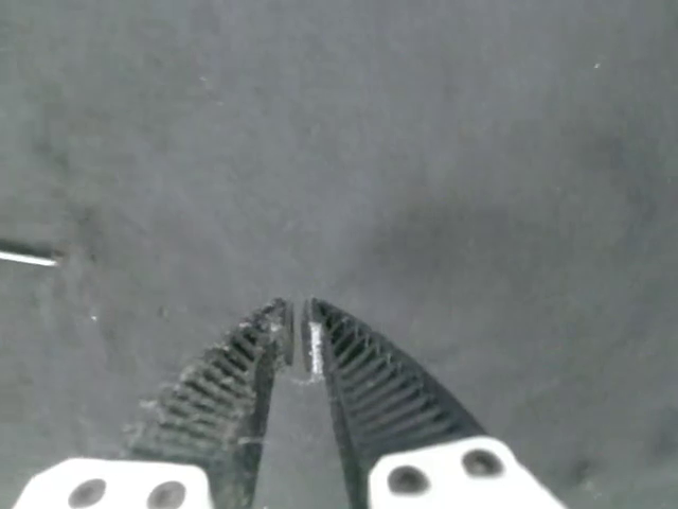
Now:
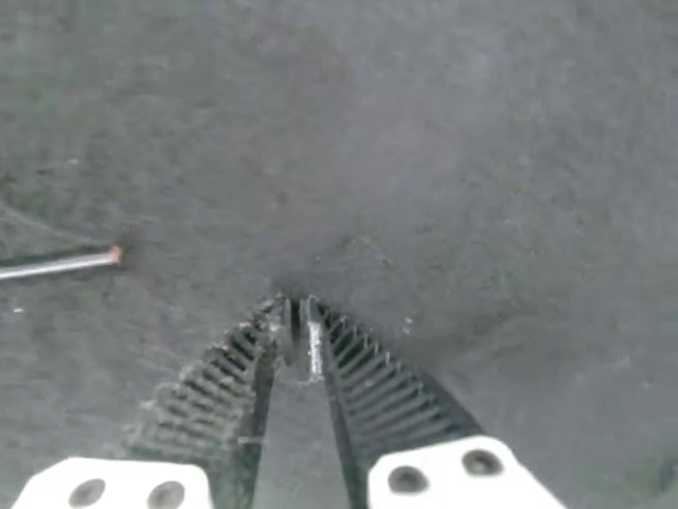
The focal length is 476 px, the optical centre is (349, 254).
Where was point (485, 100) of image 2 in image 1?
[445, 186]
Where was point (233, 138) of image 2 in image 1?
[264, 203]
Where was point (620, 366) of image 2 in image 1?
[540, 382]
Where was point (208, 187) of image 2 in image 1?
[243, 235]
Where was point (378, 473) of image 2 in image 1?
on the gripper
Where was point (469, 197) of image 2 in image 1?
[431, 253]
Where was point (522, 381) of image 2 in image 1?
[466, 389]
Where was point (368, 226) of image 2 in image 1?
[356, 269]
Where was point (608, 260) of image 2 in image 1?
[532, 303]
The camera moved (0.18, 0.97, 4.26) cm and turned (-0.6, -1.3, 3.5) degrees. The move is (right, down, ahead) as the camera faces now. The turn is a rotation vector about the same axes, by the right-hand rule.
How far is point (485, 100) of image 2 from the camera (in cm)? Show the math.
In image 1: (445, 186)
Lens distortion: small
With the camera's turn undone = (445, 186) rotated by (0.6, 1.3, -3.5) degrees = (452, 174)
Disparity in y = 174 − 100 = 74 px
Pixels from centre = 174 − 254 = -80 px
Depth = (focal length × move down − pixels from centre × move ahead) / disparity = (476 × 0.97 − (-80) × 4.26) / 74 = (461.72 − (-340.8)) / 74 = 802.52 / 74 = 10.8 cm
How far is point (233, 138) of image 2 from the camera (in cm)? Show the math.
In image 1: (264, 203)
Lens distortion: small
With the camera's turn undone = (264, 203) rotated by (0.6, 1.3, -3.5) degrees = (272, 203)
Disparity in y = 203 − 138 = 65 px
Pixels from centre = 203 − 254 = -51 px
Depth = (focal length × move down − pixels from centre × move ahead) / disparity = (476 × 0.97 − (-51) × 4.26) / 65 = (461.72 − (-217.26)) / 65 = 678.98 / 65 = 10.4 cm
